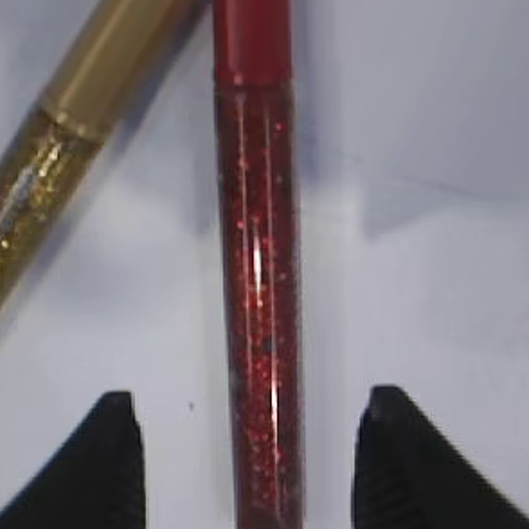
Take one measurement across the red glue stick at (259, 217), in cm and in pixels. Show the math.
True size ≈ 1.4 cm
Edge pixels: (219, 219), (295, 217)
Apparent size = √((295 − 219)² + (219 − 217)²) = 76 px
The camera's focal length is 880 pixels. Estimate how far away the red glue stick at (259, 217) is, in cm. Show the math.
Depth = focal length × true size / apparent size = 880 × 1.4 / 76 = 16.2 cm
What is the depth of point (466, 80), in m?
0.158
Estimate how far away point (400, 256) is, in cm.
16.9
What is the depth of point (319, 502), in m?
0.188
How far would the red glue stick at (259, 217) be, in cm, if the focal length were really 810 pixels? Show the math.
Depth = focal length × true size / apparent size = 810 × 1.4 / 76 = 14.9 cm
